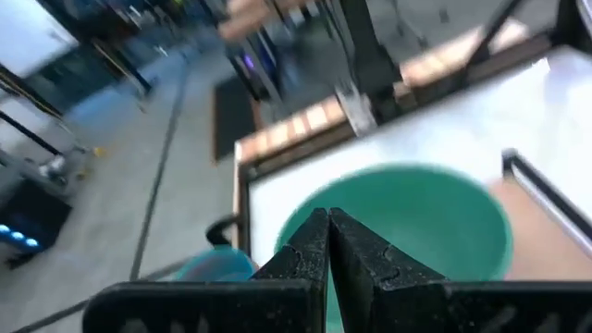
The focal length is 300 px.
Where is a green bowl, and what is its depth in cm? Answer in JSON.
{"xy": [406, 222], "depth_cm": 26.2}
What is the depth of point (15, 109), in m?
3.65
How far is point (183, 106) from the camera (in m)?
3.35
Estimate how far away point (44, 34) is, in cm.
362.2
